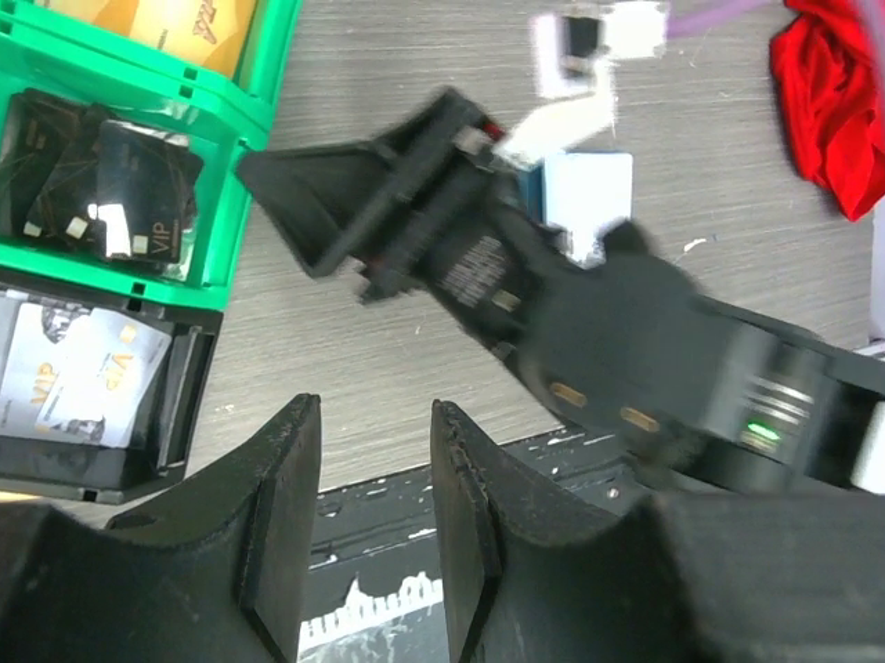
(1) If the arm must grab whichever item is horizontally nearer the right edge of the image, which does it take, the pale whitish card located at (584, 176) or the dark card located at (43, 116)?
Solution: the pale whitish card
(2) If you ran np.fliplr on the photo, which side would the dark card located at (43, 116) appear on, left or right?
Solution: right
